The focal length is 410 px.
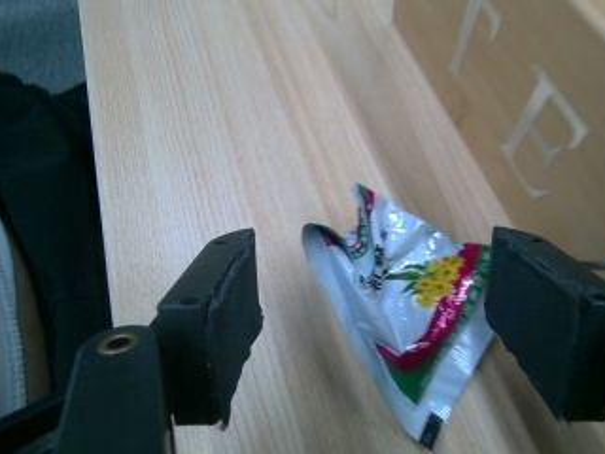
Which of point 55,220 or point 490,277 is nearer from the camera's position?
point 490,277

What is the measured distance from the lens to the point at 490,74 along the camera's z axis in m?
0.139

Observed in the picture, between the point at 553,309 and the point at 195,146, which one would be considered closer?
the point at 553,309

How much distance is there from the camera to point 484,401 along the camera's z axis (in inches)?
4.84

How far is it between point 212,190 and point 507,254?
117 mm

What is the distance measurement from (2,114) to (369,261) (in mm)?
242

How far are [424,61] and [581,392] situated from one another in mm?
158

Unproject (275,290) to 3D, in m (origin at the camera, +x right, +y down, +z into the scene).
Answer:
(-0.009, 0.022, 0.147)

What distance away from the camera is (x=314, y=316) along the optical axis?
14.1 cm

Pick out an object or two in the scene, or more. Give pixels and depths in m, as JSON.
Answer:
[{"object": "silver tea-bag packet", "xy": [401, 292], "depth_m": 0.129}]

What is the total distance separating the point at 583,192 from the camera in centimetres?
11.1

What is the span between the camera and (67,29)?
4.056 ft

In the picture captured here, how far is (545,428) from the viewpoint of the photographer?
11.8 centimetres

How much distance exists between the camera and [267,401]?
0.130 meters

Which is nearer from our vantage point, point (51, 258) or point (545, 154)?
point (545, 154)

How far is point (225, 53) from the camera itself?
8.04 inches

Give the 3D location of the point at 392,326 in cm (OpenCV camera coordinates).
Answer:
(2.7, 3.0, 12.1)

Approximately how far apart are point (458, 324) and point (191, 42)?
182 mm
